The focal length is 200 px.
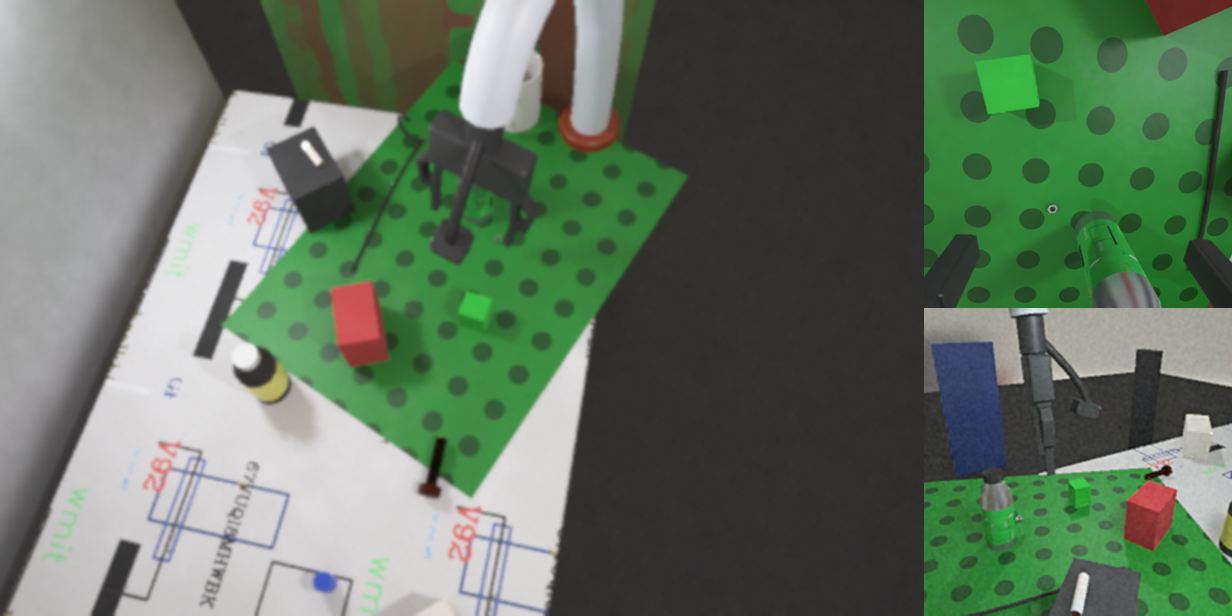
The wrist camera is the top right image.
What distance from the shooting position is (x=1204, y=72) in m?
0.196

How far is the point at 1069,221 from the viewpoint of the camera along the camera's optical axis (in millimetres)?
223

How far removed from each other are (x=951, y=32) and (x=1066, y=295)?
0.315 m

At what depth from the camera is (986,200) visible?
19.8 cm

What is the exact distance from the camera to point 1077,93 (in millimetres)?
181

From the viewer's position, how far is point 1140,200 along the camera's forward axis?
0.231 metres

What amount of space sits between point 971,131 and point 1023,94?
3.02 inches

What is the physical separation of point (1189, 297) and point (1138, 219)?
0.169 metres

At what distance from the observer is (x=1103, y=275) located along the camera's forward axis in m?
0.154

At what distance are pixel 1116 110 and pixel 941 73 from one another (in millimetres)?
157

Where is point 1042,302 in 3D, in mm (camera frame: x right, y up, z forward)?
(-47, -194, 256)

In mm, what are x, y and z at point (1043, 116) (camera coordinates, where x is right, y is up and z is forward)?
(-33, 34, 182)

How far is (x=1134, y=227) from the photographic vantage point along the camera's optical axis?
242 millimetres

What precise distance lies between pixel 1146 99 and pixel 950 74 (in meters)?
0.176

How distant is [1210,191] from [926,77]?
0.306 meters

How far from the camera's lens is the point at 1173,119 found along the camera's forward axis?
0.206 meters

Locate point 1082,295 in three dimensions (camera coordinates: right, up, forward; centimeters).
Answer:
(0.6, -18.8, 26.4)

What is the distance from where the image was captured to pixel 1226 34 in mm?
189
